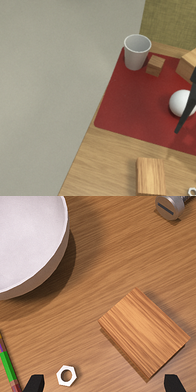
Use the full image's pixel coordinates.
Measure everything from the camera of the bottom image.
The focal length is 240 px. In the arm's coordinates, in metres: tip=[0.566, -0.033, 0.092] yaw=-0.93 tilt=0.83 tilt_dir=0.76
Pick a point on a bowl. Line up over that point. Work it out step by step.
Bowl: at (15, 243)
Spot straight below the gripper: (121, 385)
Error right in the picture ≈ -0.140 m
Error up in the picture ≈ 0.185 m
Picture right, in the arm's axes = (cos(yaw), sin(yaw)) = (cos(-0.93), sin(-0.93)) = (0.598, -0.802)
Picture up, in the arm's axes = (-sin(yaw), cos(yaw)) = (0.802, 0.598)
Move = error right × picture right + error up × picture up = -0.140 × (0.598, -0.802) + 0.185 × (0.802, 0.598) = (0.065, 0.223) m
Goal = tip + move = (0.566, -0.033) + (0.065, 0.223) = (0.631, 0.190) m
Distance to move = √(0.065² + 0.223²) = 0.232 m
Lined up to begin with (within 0.02 m)? 0.232 ≥ 0.02, so no
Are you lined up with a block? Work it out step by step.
Block: at (143, 332)
Spot straight below the gripper: (121, 385)
Error right in the picture ≈ 0.026 m
Error up in the picture ≈ 0.048 m
Picture right, in the arm's axes = (cos(yaw), sin(yaw)) = (cos(-0.93), sin(-0.93)) = (0.598, -0.802)
Picture up, in the arm's axes = (-sin(yaw), cos(yaw)) = (0.802, 0.598)
Move = error right × picture right + error up × picture up = 0.026 × (0.598, -0.802) + 0.048 × (0.802, 0.598) = (0.054, 0.008) m
Goal = tip + move = (0.566, -0.033) + (0.054, 0.008) = (0.620, -0.025) m
Distance to move = √(0.054² + 0.008²) = 0.055 m
Lined up (within 0.02 m)? 0.055 ≥ 0.02, so no
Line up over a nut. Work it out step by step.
Nut: at (61, 375)
Spot straight below the gripper: (121, 385)
Error right in the picture ≈ -0.062 m
Error up in the picture ≈ 0.010 m
Picture right, in the arm's axes = (cos(yaw), sin(yaw)) = (cos(-0.93), sin(-0.93)) = (0.598, -0.802)
Picture up, in the arm's axes = (-sin(yaw), cos(yaw)) = (0.802, 0.598)
Move = error right × picture right + error up × picture up = -0.062 × (0.598, -0.802) + 0.010 × (0.802, 0.598) = (-0.029, 0.056) m
Goal = tip + move = (0.566, -0.033) + (-0.029, 0.056) = (0.537, 0.023) m
Distance to move = √((-0.029)² + 0.056²) = 0.063 m
Lined up to begin with (within 0.02 m)? 0.063 ≥ 0.02, so no
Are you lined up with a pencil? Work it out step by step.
Pencil: at (6, 361)
Spot straight below the gripper: (121, 385)
Error right in the picture ≈ -0.127 m
Error up in the picture ≈ 0.026 m
Picture right, in the arm's axes = (cos(yaw), sin(yaw)) = (cos(-0.93), sin(-0.93)) = (0.598, -0.802)
Picture up, in the arm's axes = (-sin(yaw), cos(yaw)) = (0.802, 0.598)
Move = error right × picture right + error up × picture up = -0.127 × (0.598, -0.802) + 0.026 × (0.802, 0.598) = (-0.055, 0.117) m
Goal = tip + move = (0.566, -0.033) + (-0.055, 0.117) = (0.511, 0.084) m
Distance to move = √((-0.055)² + 0.117²) = 0.129 m
Lined up (within 0.02 m)? 0.129 ≥ 0.02, so no
